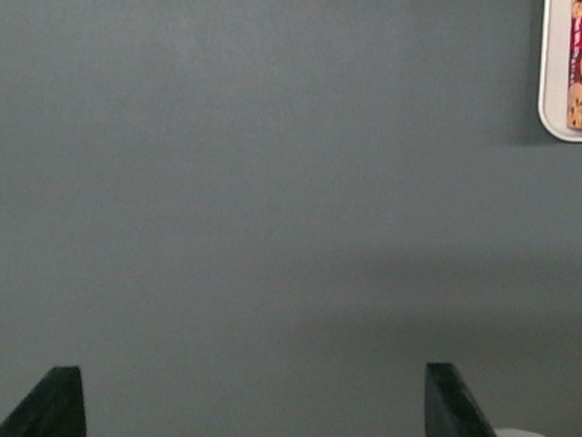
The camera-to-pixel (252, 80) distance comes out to 561 mm.
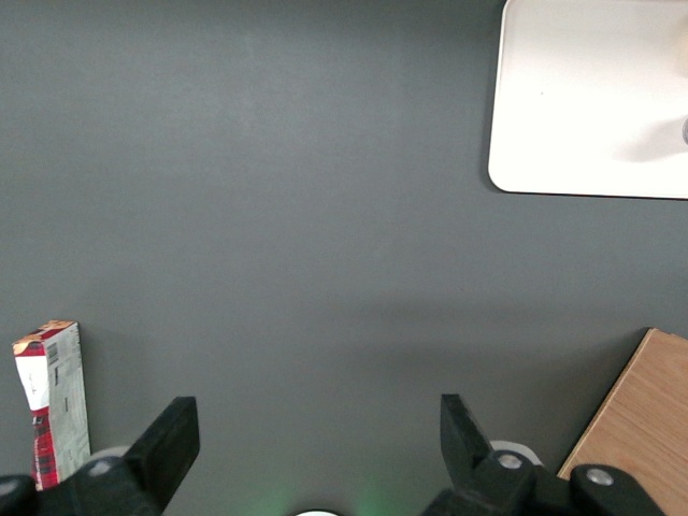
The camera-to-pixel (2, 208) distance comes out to 592 mm.
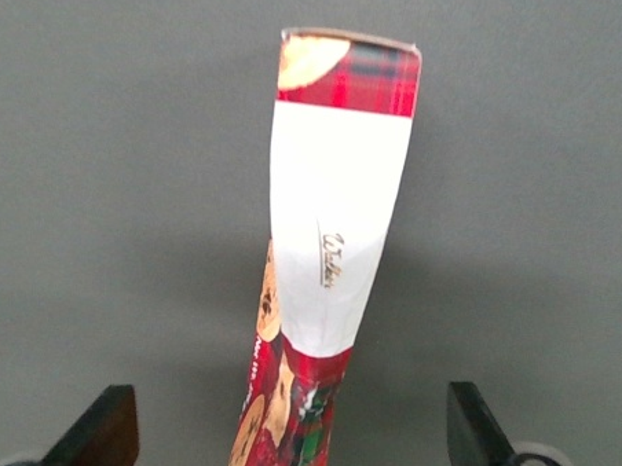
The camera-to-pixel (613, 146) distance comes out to 221 mm.
